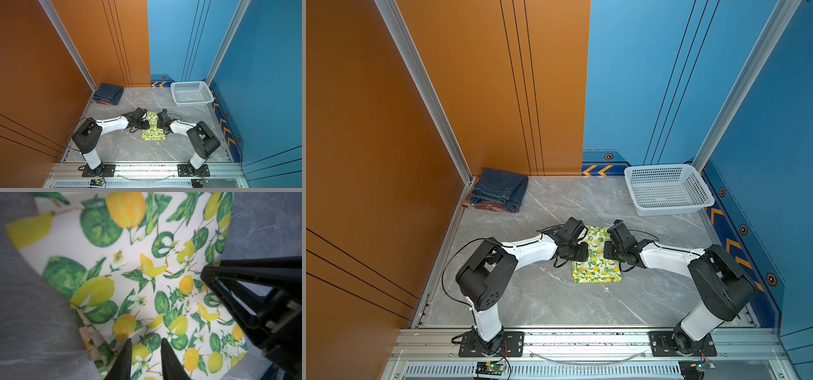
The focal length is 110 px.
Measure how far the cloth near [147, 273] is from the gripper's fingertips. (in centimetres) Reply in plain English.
From the end effector fingertips to the cloth near [147, 273] it is 6.0 centimetres.
